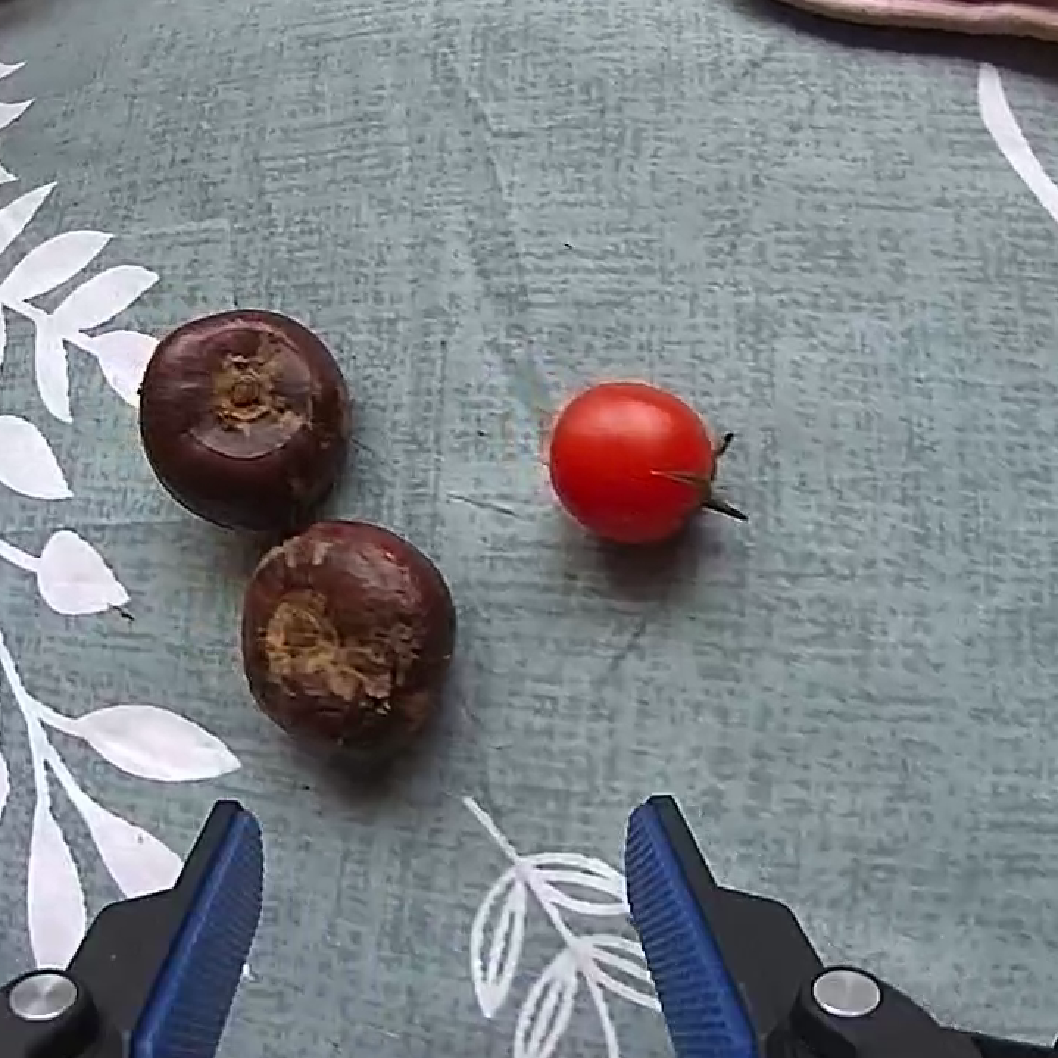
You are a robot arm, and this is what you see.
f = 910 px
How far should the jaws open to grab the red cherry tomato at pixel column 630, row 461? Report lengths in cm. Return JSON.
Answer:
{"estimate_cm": 3.0}
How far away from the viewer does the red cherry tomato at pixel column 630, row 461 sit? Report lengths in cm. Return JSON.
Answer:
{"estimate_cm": 14.2}
